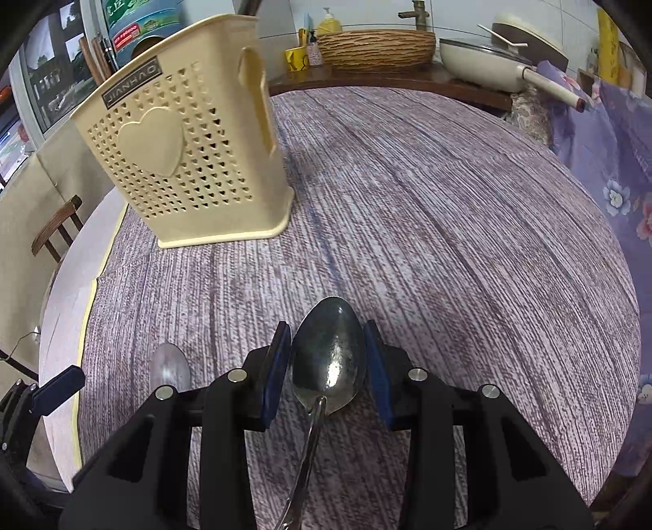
Q1. Find the distance between the surface at column 194, row 93 and the surface at column 351, row 349.
A) 5.8 inches B) 12.3 inches C) 2.7 inches
A1. A

Q2. Is the surface at column 313, row 284 at a shallower depth than the surface at column 194, row 93?
A) No B) Yes
A2. A

Q3. Estimate the real-world distance between the surface at column 405, row 438 and the surface at column 191, row 453.
A) 4.4 inches B) 2.7 inches
A3. A

